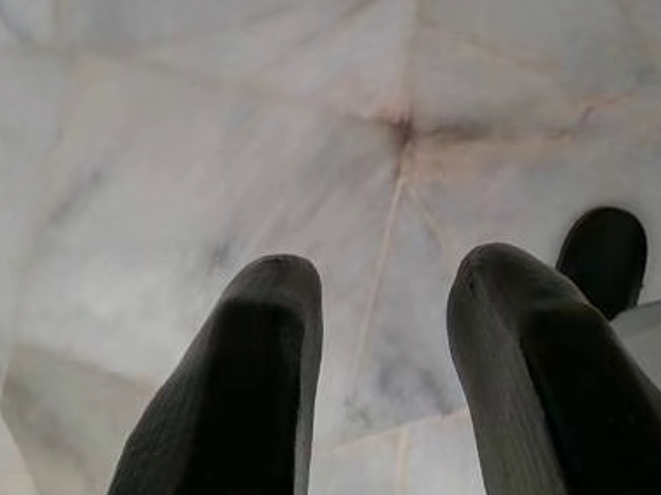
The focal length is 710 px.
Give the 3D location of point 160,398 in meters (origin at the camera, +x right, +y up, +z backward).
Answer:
(-0.017, -0.015, -0.070)

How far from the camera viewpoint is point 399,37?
25.57 inches

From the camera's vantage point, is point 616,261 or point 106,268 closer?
point 616,261

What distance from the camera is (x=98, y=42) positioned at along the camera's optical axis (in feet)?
2.455

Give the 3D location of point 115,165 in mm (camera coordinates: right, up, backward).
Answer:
(-227, 87, -743)

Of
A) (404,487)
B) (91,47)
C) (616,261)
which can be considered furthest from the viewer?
(91,47)

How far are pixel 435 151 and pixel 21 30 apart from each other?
0.497 meters

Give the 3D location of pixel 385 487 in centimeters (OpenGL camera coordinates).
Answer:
(5.2, -22.9, -67.3)

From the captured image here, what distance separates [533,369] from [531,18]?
614 millimetres

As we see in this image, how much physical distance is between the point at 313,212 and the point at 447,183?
0.131 meters

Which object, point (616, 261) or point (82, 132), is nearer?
point (616, 261)

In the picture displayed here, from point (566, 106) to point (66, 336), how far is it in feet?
1.861

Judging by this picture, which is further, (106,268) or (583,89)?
(106,268)

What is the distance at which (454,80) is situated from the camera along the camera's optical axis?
2.098ft

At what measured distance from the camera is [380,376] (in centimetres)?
66.9

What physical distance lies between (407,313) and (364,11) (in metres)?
0.288

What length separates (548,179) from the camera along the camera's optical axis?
2.043 ft

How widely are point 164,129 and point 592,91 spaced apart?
0.416 m

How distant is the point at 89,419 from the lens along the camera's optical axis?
0.769 meters

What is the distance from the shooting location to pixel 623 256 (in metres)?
0.590

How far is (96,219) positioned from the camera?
0.755 meters

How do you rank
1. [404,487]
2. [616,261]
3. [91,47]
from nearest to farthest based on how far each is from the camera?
[616,261] < [404,487] < [91,47]

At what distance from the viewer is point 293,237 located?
0.687m
